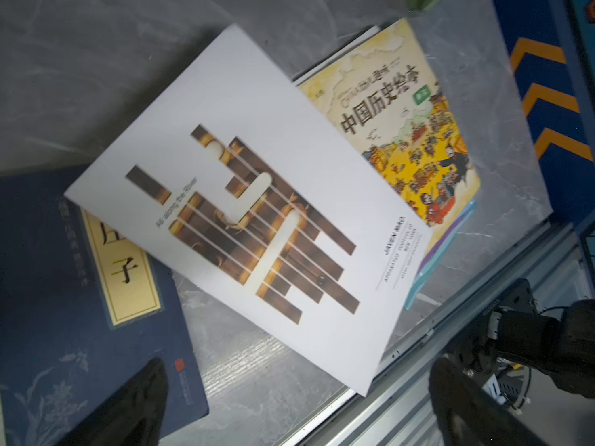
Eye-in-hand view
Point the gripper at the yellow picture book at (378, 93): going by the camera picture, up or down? Up
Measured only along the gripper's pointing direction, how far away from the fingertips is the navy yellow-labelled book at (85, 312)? 7.1 cm
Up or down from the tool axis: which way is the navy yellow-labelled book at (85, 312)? Down
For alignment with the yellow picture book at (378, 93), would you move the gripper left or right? Right
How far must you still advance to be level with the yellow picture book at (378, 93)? 29.4 cm
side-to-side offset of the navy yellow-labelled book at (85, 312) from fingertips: 14.2 cm left
